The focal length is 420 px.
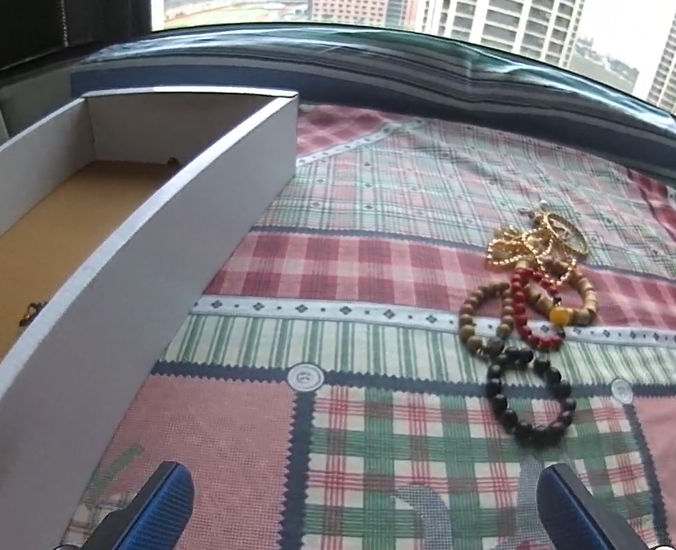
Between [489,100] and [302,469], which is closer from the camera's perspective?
[302,469]

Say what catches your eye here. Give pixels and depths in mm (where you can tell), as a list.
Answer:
- patchwork cloth (366, 319): 303 mm
- red bead string (515, 298)
- black bead bracelet (534, 436)
- bangle (536, 240)
- small pendant (31, 313)
- white box (147, 223): 225 mm

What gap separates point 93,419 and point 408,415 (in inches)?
7.44

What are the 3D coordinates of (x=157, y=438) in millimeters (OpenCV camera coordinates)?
(-109, 93, 220)

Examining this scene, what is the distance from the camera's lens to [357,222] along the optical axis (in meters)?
0.40

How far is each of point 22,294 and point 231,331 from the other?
212 millimetres

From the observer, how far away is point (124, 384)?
0.23 meters

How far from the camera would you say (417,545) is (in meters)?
0.18

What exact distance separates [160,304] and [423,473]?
193 millimetres

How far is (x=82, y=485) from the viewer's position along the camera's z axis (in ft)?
0.61

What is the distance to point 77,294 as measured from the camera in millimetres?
176

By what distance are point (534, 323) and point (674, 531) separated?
0.20 meters

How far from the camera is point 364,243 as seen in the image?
1.222 feet

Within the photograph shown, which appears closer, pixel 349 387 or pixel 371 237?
pixel 349 387

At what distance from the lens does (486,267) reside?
1.195 feet

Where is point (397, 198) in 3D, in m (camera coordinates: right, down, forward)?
(0.062, -0.082, 0.438)

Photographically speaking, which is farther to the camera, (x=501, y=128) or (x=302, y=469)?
(x=501, y=128)

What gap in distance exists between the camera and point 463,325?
0.30 meters
